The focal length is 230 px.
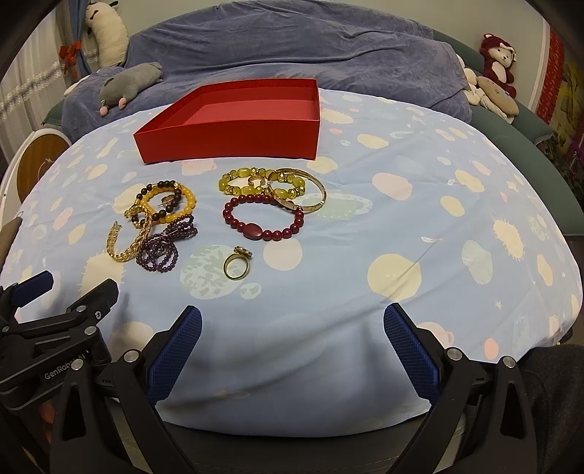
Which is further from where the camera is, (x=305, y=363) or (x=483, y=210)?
(x=483, y=210)

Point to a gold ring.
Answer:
(237, 265)

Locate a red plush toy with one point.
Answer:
(498, 60)

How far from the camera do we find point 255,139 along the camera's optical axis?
0.759 ft

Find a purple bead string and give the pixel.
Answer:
[164,244]

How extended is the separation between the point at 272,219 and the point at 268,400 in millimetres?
139

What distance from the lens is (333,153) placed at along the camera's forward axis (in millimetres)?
258

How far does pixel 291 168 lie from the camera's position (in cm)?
22.7

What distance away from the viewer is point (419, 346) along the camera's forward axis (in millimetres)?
72

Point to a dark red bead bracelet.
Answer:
(262, 219)

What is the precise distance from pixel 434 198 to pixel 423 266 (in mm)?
103

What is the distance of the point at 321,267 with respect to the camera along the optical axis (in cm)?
16.3

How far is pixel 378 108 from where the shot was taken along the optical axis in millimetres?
390

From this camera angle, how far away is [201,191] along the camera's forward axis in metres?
0.214

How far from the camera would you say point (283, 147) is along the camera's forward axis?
23.8 centimetres

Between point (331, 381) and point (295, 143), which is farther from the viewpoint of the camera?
point (295, 143)

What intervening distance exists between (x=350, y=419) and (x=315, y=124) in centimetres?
25.3

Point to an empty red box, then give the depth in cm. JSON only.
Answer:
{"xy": [233, 140], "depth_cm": 23.4}

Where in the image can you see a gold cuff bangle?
(127, 237)

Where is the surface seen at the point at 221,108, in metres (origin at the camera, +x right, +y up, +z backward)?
(-0.141, 0.269, -0.370)

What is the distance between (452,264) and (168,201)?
275 mm

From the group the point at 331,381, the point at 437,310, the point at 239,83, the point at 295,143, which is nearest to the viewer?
the point at 331,381

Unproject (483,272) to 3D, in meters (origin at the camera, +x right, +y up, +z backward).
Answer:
(0.180, -0.025, -0.156)
